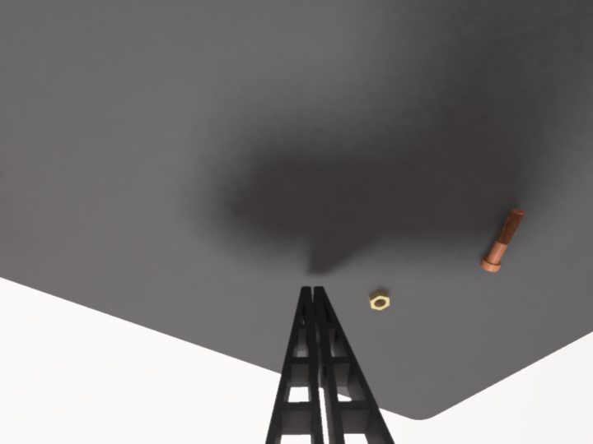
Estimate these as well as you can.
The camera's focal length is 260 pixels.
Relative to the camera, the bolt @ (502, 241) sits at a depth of 120 mm.
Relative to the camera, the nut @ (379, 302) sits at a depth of 144 mm.
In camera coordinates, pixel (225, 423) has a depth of 217 mm.
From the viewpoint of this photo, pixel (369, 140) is 101 mm away.
